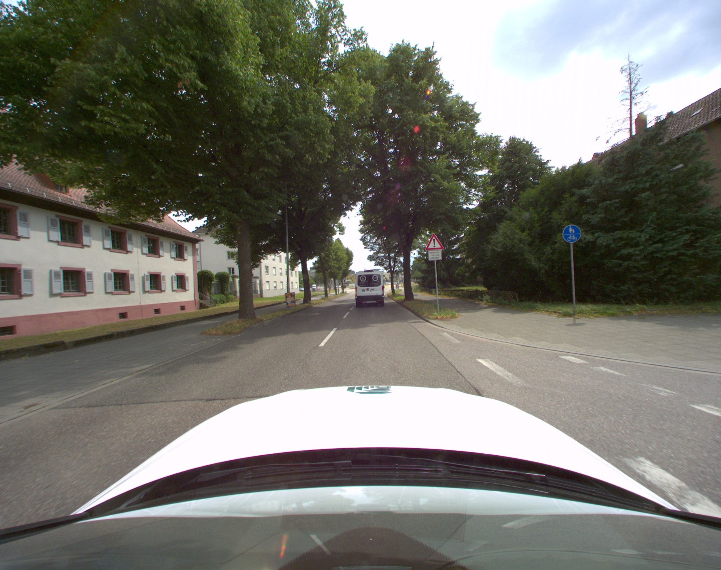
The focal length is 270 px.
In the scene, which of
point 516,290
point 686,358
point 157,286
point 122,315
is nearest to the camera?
point 686,358

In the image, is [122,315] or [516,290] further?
[122,315]

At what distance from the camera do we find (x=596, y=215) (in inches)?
429

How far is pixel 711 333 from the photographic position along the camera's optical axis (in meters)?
6.07

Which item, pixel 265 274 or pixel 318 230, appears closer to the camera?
pixel 318 230

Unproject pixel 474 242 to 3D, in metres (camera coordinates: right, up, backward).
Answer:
(9.72, 3.57, -23.96)

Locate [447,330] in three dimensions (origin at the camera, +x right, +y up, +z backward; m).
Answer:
(2.64, -1.49, -8.73)

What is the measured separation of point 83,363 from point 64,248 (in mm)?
15515

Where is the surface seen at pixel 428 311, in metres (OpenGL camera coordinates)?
(3.05, -1.31, -13.04)

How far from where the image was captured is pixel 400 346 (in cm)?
653

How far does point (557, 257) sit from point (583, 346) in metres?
7.06

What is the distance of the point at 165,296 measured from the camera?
77.8 feet

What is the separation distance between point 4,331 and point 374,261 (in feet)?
95.4

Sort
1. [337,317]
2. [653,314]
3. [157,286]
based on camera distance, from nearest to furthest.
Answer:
[653,314] < [337,317] < [157,286]

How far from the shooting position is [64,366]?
6048 mm

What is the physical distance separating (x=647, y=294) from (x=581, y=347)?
23.8ft

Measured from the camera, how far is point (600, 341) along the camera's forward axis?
6.10 metres

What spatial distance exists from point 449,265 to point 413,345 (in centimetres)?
3994

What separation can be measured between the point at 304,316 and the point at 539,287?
40.5ft

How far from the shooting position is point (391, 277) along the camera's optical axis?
109ft

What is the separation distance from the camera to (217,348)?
7.46 meters

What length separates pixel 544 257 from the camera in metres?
11.8
